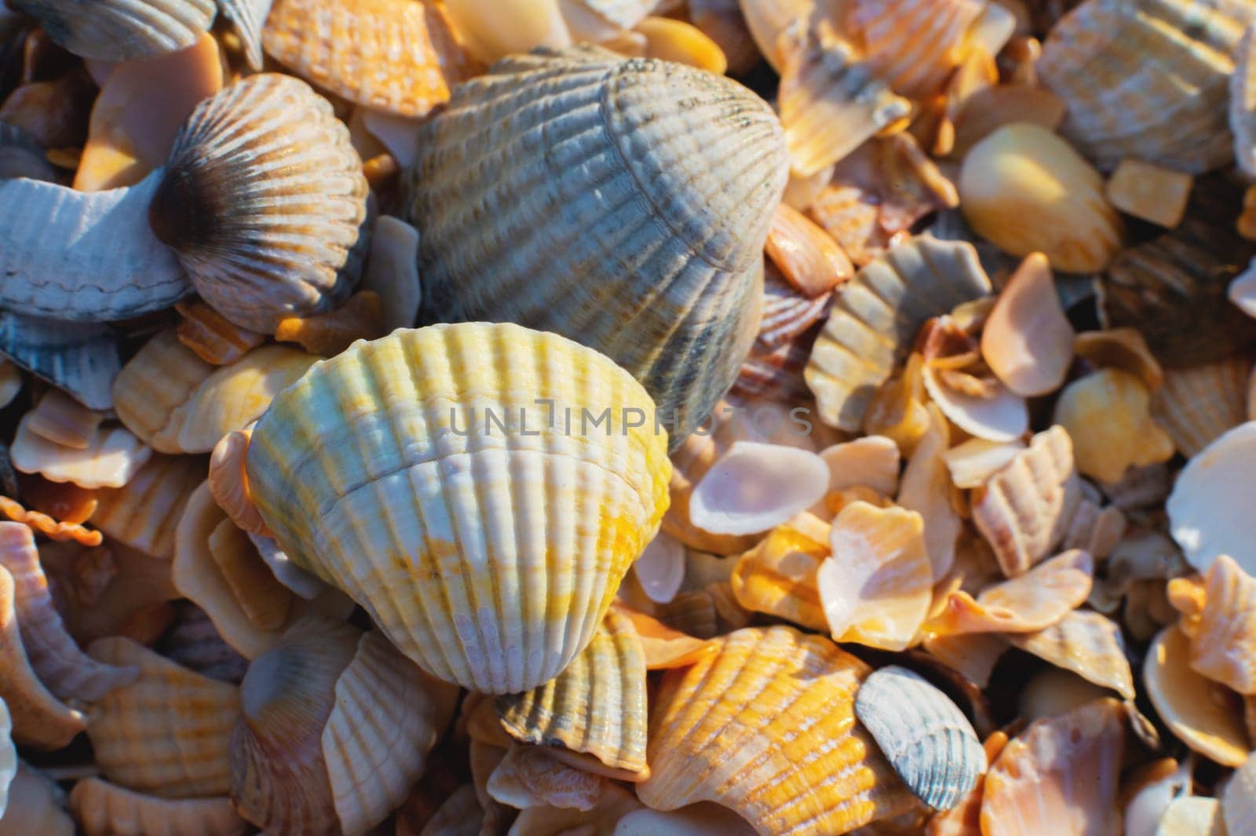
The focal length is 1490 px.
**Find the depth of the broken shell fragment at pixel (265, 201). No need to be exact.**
11 centimeters.

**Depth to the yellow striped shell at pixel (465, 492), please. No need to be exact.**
10 centimeters.

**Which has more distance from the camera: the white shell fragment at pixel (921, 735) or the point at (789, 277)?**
The point at (789, 277).

